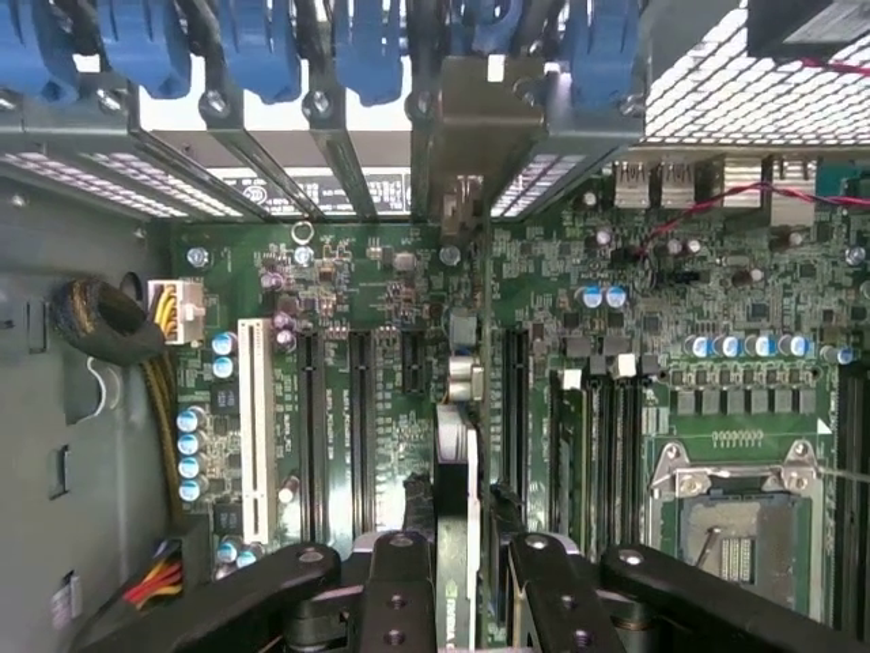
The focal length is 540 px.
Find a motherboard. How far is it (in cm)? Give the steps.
Position in the image: (650, 395)
Edges: (180, 364), (840, 412)
Span in pixels = sqrt((840 - 180)^2 + (412 - 364)^2) = 662 px
Actual span ≈ 27.5 cm
Distance from the camera = focal length * actual span / span in pixels = 540 * 27.5 / 662 = 22.4 cm
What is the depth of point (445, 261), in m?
0.216
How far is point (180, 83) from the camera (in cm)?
9.8
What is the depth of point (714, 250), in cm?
22.0
